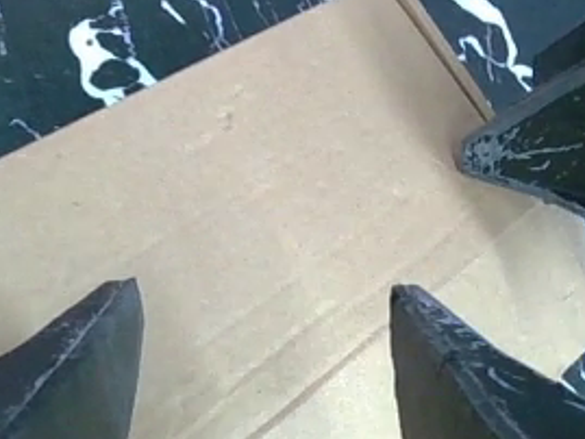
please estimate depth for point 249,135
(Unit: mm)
It's roughly 232 mm from the lens.
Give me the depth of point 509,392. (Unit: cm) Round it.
Approximately 10 cm.
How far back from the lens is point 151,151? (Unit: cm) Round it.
Looks like 22 cm.
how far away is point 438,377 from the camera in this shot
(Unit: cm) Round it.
Roughly 11 cm.
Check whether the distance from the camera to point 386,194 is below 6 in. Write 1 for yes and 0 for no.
0
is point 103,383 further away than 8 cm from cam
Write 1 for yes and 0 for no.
1
